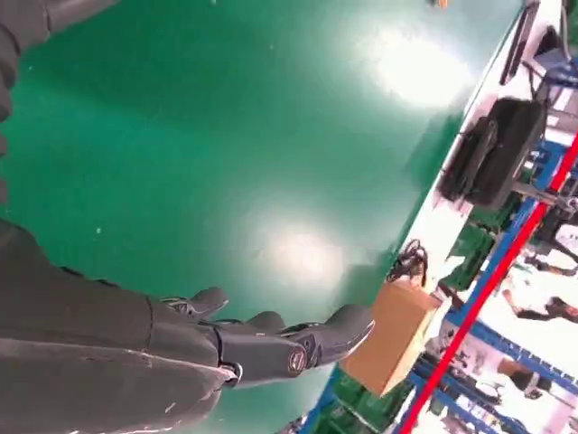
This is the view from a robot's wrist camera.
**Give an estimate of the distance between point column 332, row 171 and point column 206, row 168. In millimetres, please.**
The distance is about 210 mm.

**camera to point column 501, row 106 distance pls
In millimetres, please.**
Maybe 917 mm.

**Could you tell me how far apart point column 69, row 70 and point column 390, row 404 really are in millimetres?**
My estimate is 2790 mm.

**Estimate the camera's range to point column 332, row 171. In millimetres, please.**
The camera is 497 mm from point column 332, row 171.

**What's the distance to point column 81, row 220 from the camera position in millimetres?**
Estimated at 262 mm.

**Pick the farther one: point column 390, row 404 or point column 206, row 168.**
My answer is point column 390, row 404.

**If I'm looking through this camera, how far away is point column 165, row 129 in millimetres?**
Estimated at 282 mm.

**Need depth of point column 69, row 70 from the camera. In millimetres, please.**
Point column 69, row 70 sits about 216 mm away.

